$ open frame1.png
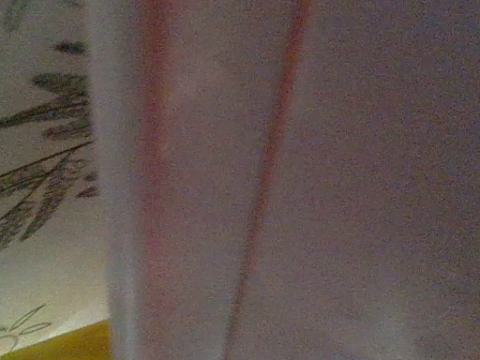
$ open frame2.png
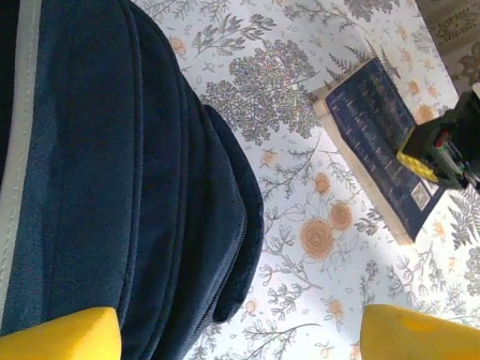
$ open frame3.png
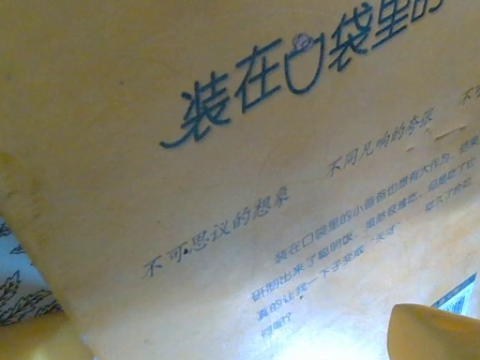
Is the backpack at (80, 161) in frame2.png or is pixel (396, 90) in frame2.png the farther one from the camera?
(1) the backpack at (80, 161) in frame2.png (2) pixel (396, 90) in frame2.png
2
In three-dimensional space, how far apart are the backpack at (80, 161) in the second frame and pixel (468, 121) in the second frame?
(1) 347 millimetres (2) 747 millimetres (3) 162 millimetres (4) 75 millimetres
1
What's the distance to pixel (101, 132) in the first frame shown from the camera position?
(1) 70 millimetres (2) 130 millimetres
1
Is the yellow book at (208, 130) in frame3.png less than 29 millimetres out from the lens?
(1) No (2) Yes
1
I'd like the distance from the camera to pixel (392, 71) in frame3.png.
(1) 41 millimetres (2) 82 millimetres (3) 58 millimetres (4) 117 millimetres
2
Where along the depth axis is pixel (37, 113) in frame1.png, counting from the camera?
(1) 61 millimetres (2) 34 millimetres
1
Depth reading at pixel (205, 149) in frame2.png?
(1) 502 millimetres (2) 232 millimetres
2
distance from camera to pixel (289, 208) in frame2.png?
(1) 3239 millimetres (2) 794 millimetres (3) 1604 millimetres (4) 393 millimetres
4
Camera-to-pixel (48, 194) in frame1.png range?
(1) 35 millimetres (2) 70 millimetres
2
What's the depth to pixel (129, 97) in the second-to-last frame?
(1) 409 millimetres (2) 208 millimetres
2
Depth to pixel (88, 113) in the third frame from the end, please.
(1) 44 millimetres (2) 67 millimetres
2
